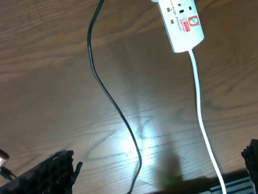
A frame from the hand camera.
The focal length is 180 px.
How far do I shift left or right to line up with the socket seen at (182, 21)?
5.2 cm to the right
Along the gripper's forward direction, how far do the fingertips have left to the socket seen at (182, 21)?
28.5 cm
